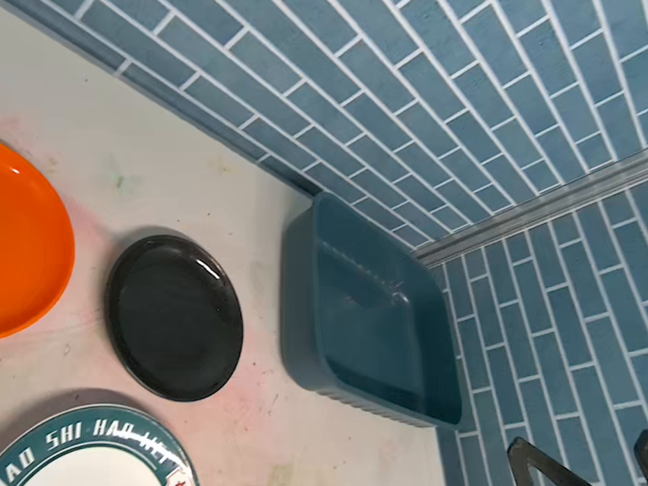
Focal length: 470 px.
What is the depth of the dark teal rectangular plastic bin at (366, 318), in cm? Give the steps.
Actual span ≈ 26.9 cm
Opposite edges: (370, 222), (370, 411)
Span in pixels = 411 - 222 = 189 px
Distance = focal length × actual span / span in pixels = 470 × 26.9 / 189 = 66.9 cm
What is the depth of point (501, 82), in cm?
59.6
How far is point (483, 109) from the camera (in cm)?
63.5
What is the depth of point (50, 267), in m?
0.370
